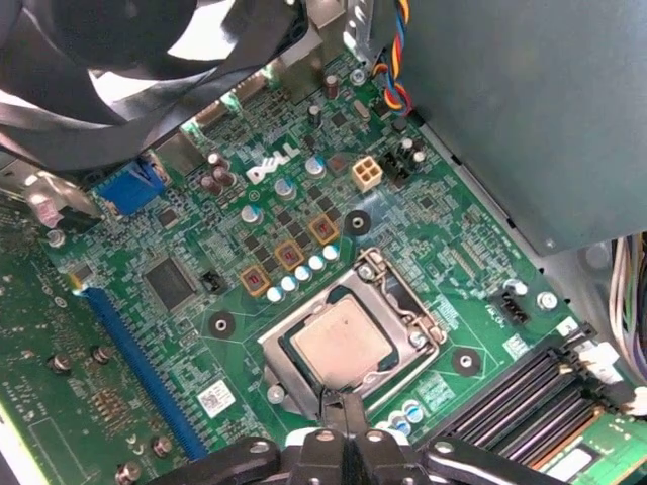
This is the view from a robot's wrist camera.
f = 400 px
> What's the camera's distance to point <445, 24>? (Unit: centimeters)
Approx. 13.7 centimeters.
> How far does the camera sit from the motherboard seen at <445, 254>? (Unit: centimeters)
Approx. 17.6 centimeters.
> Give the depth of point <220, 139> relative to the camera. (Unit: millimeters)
Approx. 188 millimeters.
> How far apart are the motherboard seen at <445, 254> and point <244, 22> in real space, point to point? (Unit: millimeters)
Approx. 120 millimeters.
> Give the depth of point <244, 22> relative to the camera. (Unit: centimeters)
Approx. 12.5 centimeters.
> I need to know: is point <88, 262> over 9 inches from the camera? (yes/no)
No.
